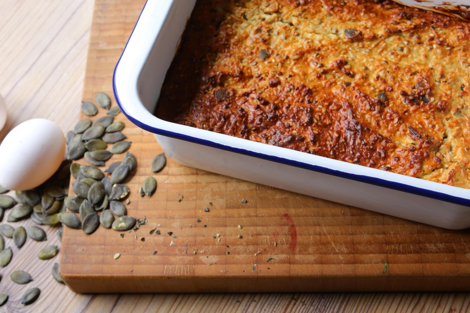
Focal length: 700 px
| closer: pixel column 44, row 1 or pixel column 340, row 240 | pixel column 340, row 240 |
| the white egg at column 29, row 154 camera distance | 18 inches |
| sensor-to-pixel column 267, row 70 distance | 18 inches |
